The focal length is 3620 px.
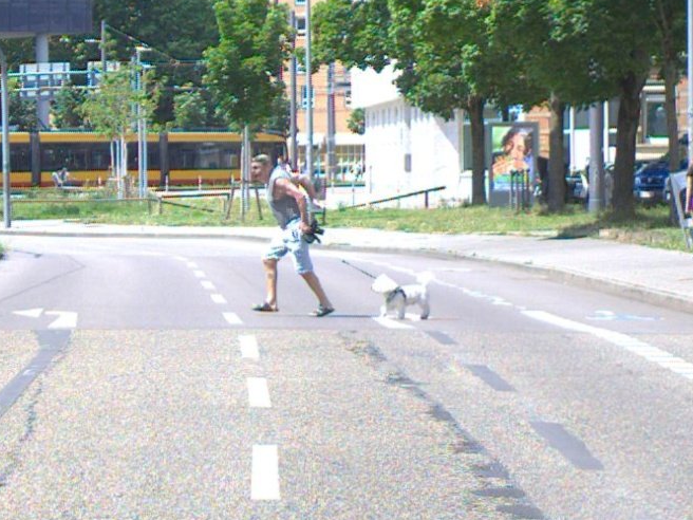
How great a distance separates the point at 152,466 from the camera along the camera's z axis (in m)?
18.3

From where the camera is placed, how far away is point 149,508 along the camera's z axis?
53.4 ft

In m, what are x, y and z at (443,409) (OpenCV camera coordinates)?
(0.61, 0.95, 23.21)

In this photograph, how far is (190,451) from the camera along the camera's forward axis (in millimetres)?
19516

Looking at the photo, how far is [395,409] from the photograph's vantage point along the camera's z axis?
23.3m

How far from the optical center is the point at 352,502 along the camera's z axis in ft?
54.4

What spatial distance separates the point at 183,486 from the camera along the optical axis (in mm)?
17373

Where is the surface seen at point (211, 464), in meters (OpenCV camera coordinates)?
(-0.70, 1.05, 18.72)

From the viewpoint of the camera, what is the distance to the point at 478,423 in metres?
21.7

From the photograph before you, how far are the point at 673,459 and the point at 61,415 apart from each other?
440 cm

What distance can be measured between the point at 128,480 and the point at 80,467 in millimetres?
660

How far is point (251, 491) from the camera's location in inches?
674

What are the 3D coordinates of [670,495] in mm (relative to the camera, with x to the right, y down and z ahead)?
(1552, 1118, 17517)

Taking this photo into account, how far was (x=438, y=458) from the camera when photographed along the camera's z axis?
19.3 m
